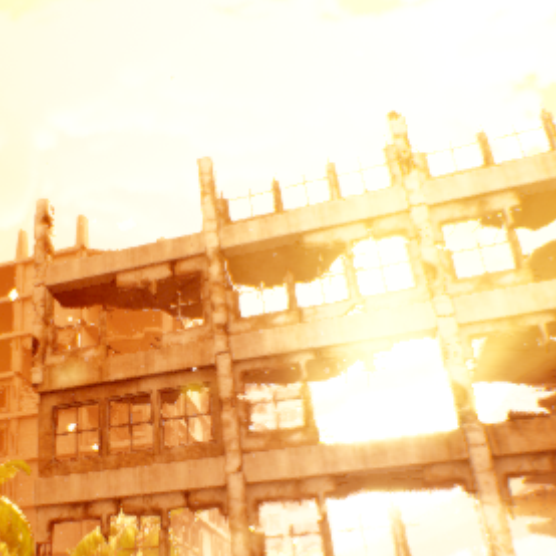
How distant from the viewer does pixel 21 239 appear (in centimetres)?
4756

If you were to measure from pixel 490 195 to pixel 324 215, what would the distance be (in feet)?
12.3

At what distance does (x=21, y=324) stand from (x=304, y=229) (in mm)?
33188

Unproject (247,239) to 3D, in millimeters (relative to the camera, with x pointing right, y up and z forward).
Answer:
(-921, 879, 17181)

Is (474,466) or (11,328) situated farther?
(11,328)

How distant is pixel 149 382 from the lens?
51.3ft

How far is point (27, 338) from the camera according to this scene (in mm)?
43396

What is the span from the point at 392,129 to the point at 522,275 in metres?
5.03

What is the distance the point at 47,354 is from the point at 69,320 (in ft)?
85.5

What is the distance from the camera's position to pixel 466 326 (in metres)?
15.4

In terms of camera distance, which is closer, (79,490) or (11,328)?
(79,490)

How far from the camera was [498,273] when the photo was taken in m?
16.0

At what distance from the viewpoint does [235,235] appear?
17.3 metres

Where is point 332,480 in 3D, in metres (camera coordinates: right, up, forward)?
(1.10, -4.43, 13.91)

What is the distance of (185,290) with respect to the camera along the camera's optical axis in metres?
18.8

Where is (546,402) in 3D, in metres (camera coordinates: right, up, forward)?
(8.01, -4.07, 21.69)

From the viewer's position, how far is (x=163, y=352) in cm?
1585

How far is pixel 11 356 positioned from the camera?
4571cm

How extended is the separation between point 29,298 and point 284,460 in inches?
1416

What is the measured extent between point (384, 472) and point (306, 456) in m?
1.68
